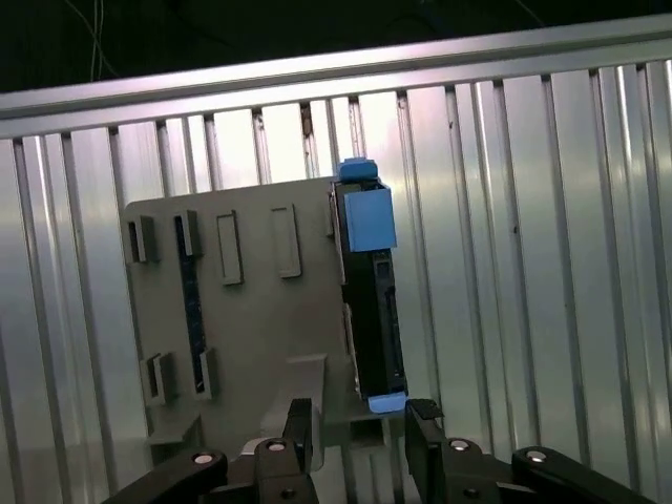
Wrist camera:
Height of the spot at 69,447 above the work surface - 0 cm.
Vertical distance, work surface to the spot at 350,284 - 16 cm.
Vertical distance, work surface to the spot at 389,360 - 16 cm.
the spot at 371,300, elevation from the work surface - 16 cm.
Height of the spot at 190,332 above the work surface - 3 cm.
